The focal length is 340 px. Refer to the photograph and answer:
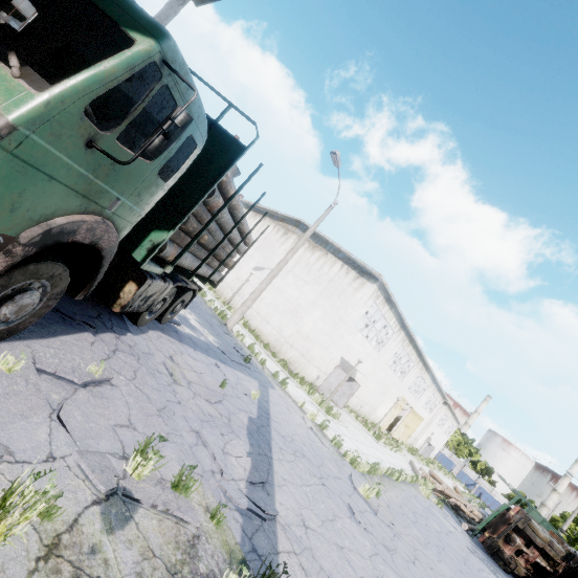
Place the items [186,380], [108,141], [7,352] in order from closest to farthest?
1. [108,141]
2. [7,352]
3. [186,380]

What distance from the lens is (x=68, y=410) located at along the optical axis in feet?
12.2

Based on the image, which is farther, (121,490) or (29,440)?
(121,490)

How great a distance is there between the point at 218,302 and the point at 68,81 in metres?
22.3

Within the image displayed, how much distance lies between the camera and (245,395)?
967 cm

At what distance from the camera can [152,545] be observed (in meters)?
3.19

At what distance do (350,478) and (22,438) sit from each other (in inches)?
383

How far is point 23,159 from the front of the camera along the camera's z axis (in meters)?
2.38

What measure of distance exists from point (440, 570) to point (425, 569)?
51.9 inches

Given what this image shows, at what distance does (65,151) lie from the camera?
103 inches

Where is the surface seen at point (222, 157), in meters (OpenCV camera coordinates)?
(-1.02, -2.00, 5.01)

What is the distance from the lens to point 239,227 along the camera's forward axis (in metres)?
8.24

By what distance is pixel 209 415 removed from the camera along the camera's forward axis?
21.9 feet

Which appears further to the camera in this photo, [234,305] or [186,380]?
[234,305]

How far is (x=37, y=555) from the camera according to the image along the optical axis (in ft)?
7.84

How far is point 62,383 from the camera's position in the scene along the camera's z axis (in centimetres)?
412

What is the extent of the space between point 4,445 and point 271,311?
21.0 m

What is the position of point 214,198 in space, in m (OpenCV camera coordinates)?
(-1.23, -1.48, 5.39)

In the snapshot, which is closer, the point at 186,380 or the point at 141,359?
the point at 141,359

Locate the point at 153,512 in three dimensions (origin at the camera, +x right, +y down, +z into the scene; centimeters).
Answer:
(-143, 235, 353)

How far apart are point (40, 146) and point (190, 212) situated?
2.53m

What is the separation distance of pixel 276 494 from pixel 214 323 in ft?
35.0

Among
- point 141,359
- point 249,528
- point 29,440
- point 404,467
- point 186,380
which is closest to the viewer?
point 29,440
